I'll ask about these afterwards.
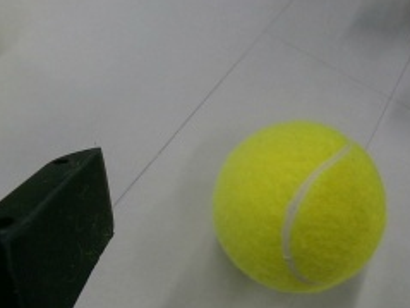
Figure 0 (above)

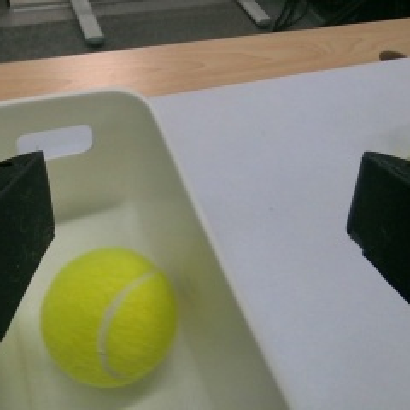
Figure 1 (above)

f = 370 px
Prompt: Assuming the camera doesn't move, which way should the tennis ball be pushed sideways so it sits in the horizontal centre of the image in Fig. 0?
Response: left

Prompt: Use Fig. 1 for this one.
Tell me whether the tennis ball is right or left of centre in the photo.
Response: left

